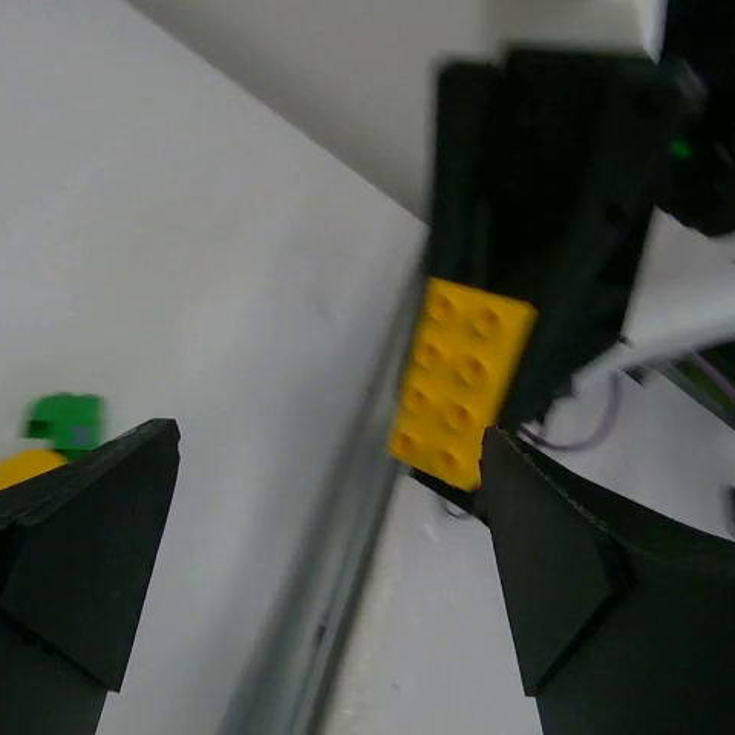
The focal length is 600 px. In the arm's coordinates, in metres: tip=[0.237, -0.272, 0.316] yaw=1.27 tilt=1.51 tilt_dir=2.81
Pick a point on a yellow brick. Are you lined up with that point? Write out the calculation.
Yellow brick: at (473, 333)
Where the gripper would land if lowered straight down: (102, 646)
Offset right in the image ≈ 0.053 m
Offset up in the image ≈ 0.055 m
Image right, in the arm's axes = (cos(yaw), sin(yaw)) = (cos(1.27), sin(1.27)) = (0.296, 0.955)
Image up, in the arm's axes = (-sin(yaw), cos(yaw)) = (-0.955, 0.296)
Move = offset right × image right + offset up × image up = 0.053 × (0.296, 0.955) + 0.055 × (-0.955, 0.296) = (-0.037, 0.067) m
Goal = tip + move = (0.237, -0.272) + (-0.037, 0.067) = (0.200, -0.205) m
Distance to move = √((-0.037)² + 0.067²) = 0.077 m
Lined up (within 0.02 m)? 0.077 ≥ 0.02, so no
